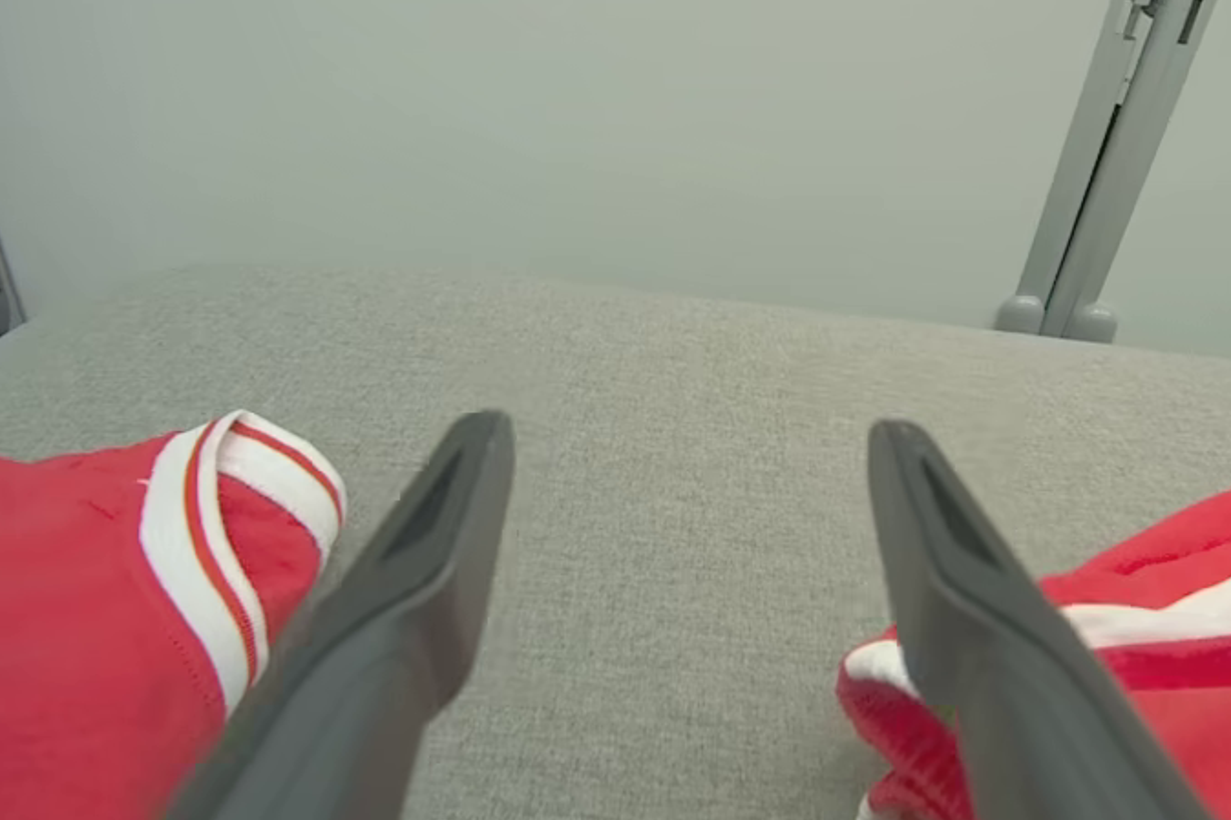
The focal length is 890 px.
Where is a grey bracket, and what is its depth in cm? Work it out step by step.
Pixel: (1089, 192)
Endpoints: (1101, 33), (1189, 62)
Apparent span = √((1189 - 1101)² + (62 - 33)²) = 93 px
Real span ≈ 7.3 cm
Depth = focal length · real span / apparent span = 890 · 7.3 / 93 = 69.9 cm
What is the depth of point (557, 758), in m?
0.217
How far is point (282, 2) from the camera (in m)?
0.699
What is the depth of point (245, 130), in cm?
75.8
